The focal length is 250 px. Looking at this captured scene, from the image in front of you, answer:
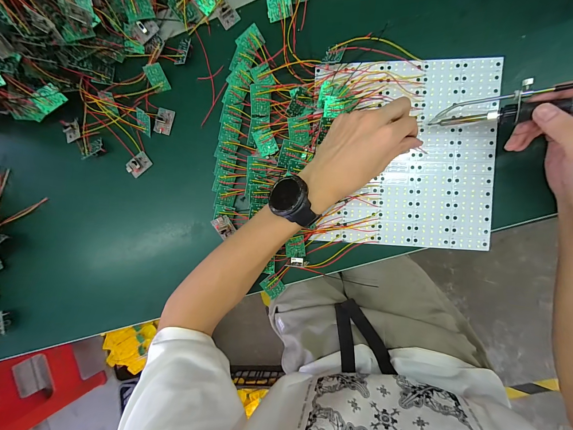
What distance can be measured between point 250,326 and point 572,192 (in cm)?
116.1

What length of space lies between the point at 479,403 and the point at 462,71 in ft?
1.459

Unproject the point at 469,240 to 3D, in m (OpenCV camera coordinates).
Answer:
(0.234, 0.032, 0.316)

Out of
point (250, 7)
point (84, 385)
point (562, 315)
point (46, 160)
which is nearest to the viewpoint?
point (562, 315)

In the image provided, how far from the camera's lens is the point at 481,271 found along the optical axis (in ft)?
3.256

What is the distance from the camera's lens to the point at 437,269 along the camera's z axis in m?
1.015

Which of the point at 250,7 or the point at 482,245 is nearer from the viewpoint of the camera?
the point at 482,245

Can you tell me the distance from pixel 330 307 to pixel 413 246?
211 mm

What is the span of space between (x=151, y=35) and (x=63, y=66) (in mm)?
131

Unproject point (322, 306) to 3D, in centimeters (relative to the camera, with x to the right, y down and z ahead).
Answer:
(6.9, 17.6, 47.7)

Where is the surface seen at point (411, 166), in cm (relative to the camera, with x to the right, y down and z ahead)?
(16.4, -6.4, 32.5)

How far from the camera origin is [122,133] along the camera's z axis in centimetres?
38.0

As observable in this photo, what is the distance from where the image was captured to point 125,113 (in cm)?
37.4

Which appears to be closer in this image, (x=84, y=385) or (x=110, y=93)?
(x=110, y=93)

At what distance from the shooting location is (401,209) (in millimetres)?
327

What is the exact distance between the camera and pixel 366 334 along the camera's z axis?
44.7cm

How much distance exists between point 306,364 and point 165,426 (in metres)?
0.306

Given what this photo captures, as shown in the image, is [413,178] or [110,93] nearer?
[413,178]

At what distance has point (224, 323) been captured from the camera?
1.111 m

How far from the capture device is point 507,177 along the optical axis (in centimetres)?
30.6

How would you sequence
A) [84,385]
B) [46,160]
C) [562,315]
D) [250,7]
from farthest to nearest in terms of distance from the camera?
[84,385], [46,160], [250,7], [562,315]

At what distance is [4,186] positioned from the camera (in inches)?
16.33

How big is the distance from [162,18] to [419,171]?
0.426 meters
